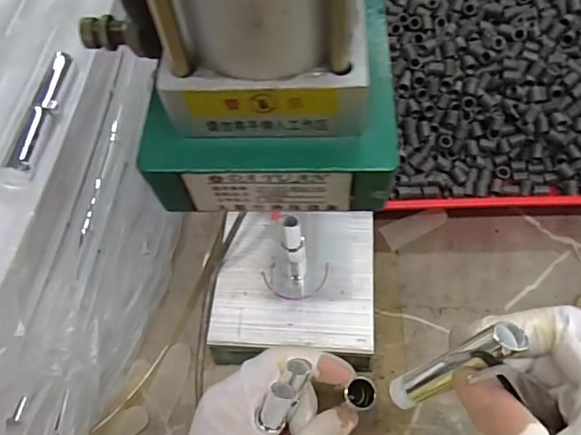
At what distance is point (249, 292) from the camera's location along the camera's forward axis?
38.6cm

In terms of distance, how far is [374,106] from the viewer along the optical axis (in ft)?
0.658

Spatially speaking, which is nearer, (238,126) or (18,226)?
(238,126)

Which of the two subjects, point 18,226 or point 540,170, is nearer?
point 18,226

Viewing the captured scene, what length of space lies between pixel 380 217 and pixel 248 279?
0.144 metres

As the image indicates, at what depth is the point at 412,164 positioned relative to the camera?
45.8 centimetres

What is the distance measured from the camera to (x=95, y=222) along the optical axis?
0.404 meters

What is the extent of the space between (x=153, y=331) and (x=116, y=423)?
0.074 meters

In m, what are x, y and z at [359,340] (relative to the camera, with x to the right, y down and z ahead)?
(0.050, 0.088, 0.363)

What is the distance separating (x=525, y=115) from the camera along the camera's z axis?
45.8 centimetres

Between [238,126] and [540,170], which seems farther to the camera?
[540,170]

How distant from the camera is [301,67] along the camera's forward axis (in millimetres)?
174

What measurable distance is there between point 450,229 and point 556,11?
23.7cm

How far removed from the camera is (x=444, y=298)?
427 millimetres

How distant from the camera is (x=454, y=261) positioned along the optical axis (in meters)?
0.443

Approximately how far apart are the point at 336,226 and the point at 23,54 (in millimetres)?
255

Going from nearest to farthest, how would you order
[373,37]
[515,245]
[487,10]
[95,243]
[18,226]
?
[373,37] < [18,226] < [95,243] < [515,245] < [487,10]

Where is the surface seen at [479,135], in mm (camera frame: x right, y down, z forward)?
(175, -76, 469)

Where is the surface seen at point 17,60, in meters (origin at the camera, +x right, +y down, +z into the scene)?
(-0.183, -0.106, 0.340)

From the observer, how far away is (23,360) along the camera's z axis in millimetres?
323

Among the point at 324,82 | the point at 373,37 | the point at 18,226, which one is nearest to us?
the point at 324,82

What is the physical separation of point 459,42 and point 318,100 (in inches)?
14.15

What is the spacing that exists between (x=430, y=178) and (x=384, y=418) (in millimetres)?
210
